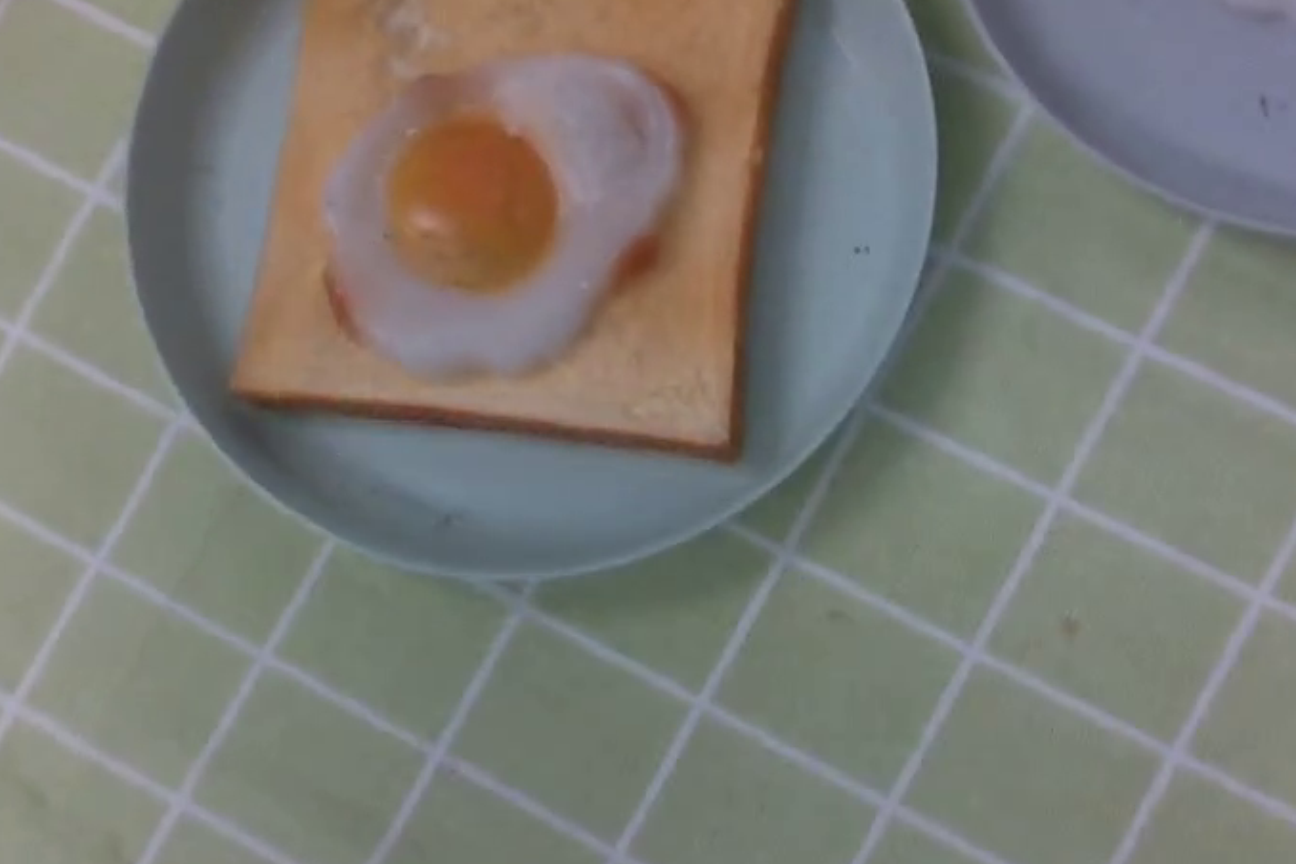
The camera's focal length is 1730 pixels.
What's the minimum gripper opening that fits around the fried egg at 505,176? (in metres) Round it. Somewhere near 0.08 m.
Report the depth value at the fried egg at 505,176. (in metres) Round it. It's 0.39 m away.
